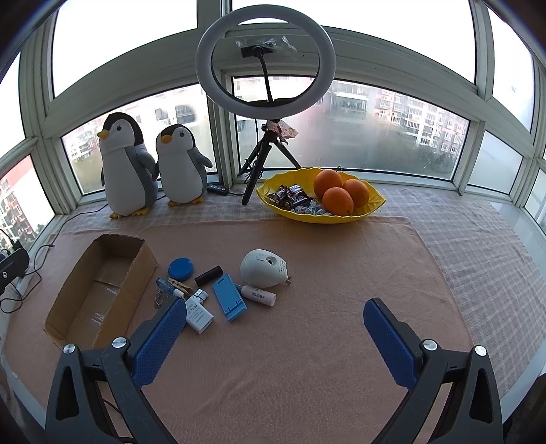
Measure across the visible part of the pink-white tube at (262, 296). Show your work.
Physical size ~ 5.7 cm
Edge pixels: (241, 289), (275, 301)
Size in the image = sqrt((275 - 241)**2 + (301 - 289)**2) = 36 px
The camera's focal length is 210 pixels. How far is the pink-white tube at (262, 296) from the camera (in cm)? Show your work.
Depth = focal length * physical size / size in the image = 210 * 5.7 / 36 = 33.2 cm
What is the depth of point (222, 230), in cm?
45.3
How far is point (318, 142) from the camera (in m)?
0.563
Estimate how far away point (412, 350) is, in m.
0.060
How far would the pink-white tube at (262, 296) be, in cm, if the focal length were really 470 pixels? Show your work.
Depth = focal length * physical size / size in the image = 470 * 5.7 / 36 = 74.4 cm
